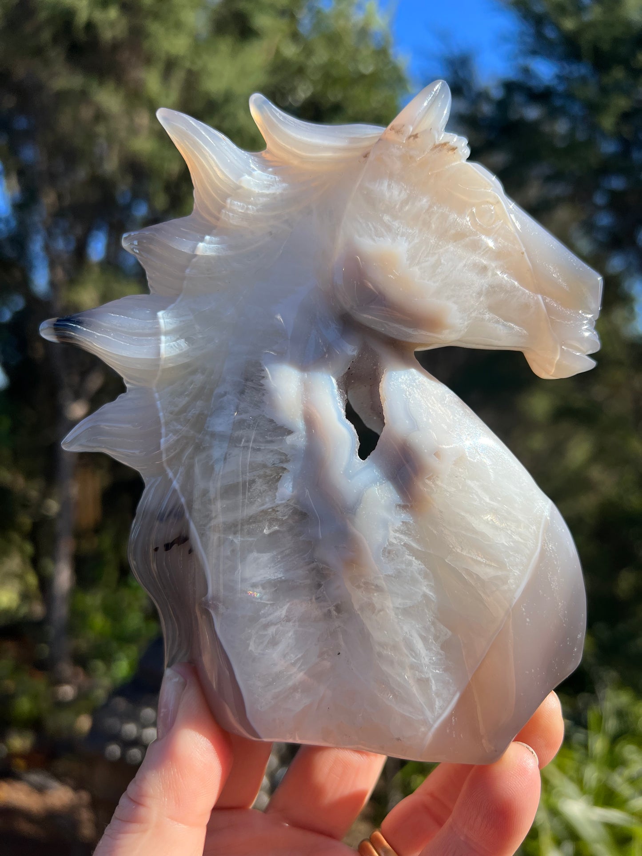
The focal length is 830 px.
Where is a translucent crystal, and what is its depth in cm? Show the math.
Position in the image: (284, 471)
Edges: (300, 122), (392, 754)
Apparent size = sqrt((392 - 300)^2 + (754 - 122)^2) = 639 px
Real size: about 16.0 cm
Distance = focal length * real size / apparent size = 830 * 16.0 / 639 = 20.8 cm
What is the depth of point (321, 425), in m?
0.20
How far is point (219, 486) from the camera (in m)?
0.21
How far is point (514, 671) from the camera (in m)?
0.20
